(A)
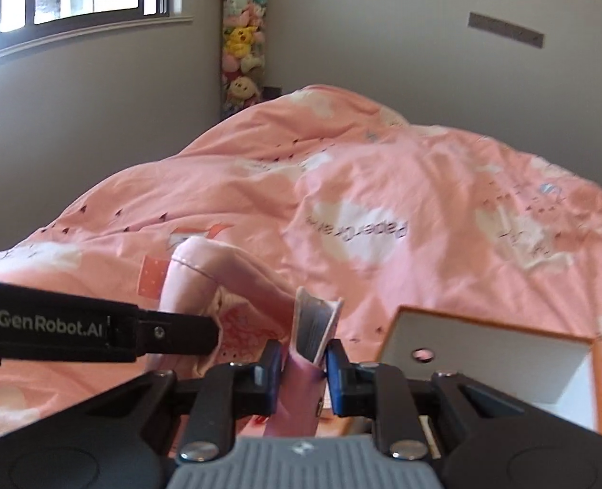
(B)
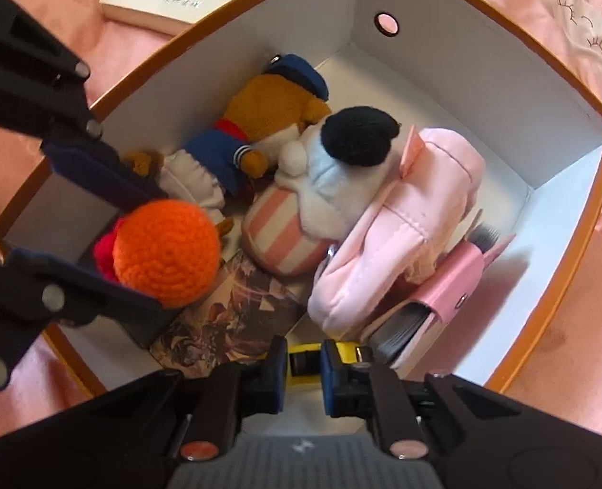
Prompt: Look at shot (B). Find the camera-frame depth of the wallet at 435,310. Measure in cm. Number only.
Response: 16

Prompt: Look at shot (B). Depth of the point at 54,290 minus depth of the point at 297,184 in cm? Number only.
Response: -11

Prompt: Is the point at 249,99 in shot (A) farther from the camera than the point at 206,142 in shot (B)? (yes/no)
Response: Yes.

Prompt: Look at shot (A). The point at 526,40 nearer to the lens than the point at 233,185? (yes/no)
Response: No.

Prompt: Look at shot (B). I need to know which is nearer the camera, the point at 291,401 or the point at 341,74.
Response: point at 291,401

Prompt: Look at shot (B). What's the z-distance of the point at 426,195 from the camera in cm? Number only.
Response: 16

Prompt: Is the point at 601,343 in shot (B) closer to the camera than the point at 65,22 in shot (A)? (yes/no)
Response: Yes.

